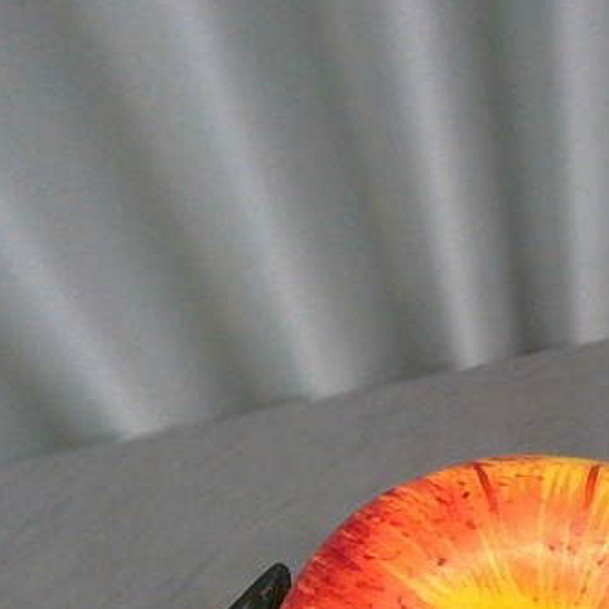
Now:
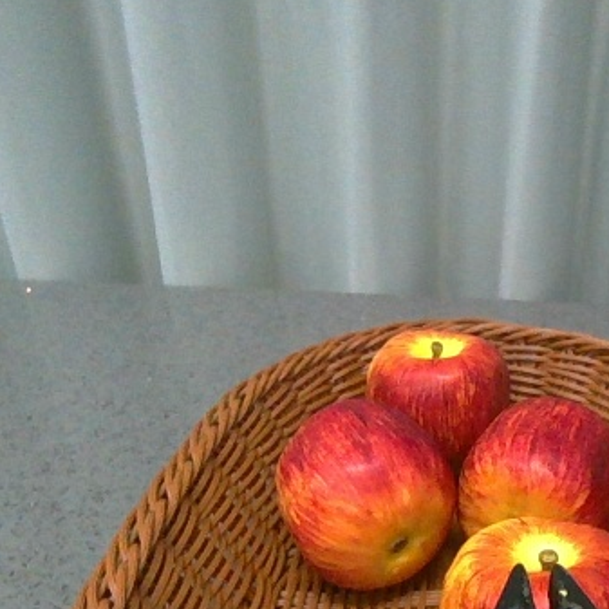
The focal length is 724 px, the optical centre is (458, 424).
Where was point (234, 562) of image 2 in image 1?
out of view
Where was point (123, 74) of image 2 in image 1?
out of view
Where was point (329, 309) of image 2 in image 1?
[102, 491]
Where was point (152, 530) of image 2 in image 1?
out of view
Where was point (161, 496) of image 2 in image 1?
out of view
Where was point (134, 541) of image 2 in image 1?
out of view
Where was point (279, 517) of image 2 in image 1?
out of view
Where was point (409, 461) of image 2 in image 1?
out of view
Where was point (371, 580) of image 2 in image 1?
out of view
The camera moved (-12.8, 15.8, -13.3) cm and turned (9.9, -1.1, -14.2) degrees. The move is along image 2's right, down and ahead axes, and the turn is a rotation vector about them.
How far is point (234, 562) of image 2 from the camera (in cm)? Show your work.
In image 1: out of view, so can't triangulate
Depth by eye ≈ 27.6 cm
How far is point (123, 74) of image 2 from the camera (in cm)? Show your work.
In image 1: out of view, so can't triangulate
Depth by eye ≈ 56.0 cm
